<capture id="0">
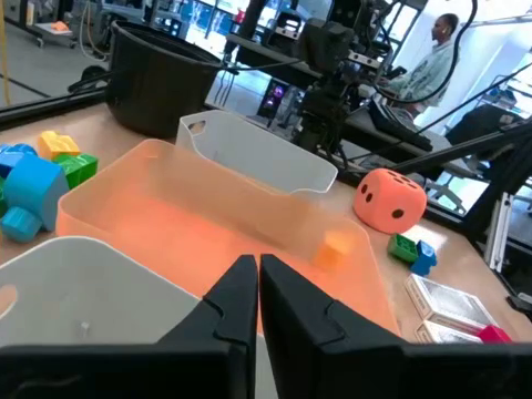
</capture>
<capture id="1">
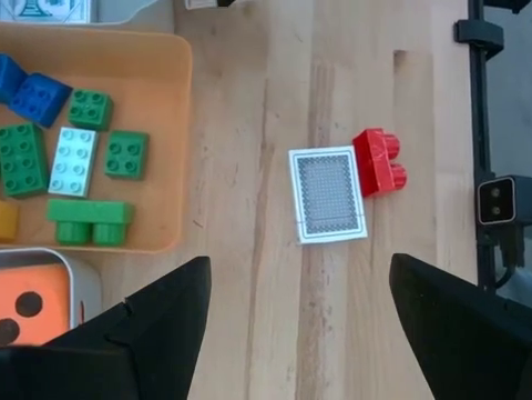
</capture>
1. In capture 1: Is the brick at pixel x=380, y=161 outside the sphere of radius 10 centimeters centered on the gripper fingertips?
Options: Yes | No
Yes
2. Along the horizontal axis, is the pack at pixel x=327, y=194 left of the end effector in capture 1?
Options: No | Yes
No
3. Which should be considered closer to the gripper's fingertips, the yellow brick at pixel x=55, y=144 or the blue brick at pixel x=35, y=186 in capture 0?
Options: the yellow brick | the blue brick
the blue brick
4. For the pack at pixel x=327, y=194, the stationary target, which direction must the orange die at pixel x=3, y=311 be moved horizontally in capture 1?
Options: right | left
right
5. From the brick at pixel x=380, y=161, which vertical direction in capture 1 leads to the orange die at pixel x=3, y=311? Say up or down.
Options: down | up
down
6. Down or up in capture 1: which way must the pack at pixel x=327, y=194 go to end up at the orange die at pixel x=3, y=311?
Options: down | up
down
